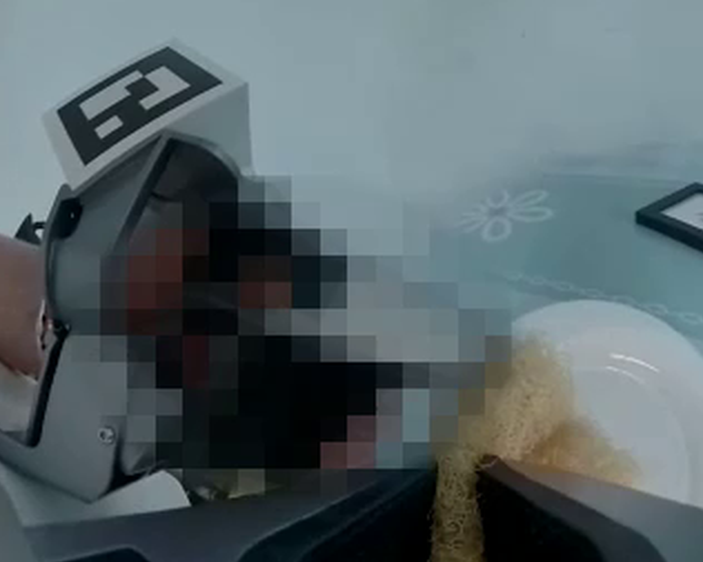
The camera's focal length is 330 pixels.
what is distance of point 414,98 to the camera
=> Roughly 64.5 centimeters.
What's the z-distance of point 334,165 from the camera?
=> Roughly 79.4 centimeters.
How far away from the viewer does point 526,218 sit?
=> Roughly 37.7 centimeters.
Could you estimate how far point 632,161 is from the camera?
=> Roughly 38.1 centimeters.
I'm trying to tell which is farther from the camera, point 570,1 or point 296,161.
=> Point 296,161.
Can you measure point 686,161 to point 526,218?
=> Roughly 28.3 centimeters.
Find the distance between point 686,161 and the camera.
=> Roughly 31.6 centimeters.
Find the distance between point 334,165 and point 414,98.
=> Roughly 24.3 centimeters.
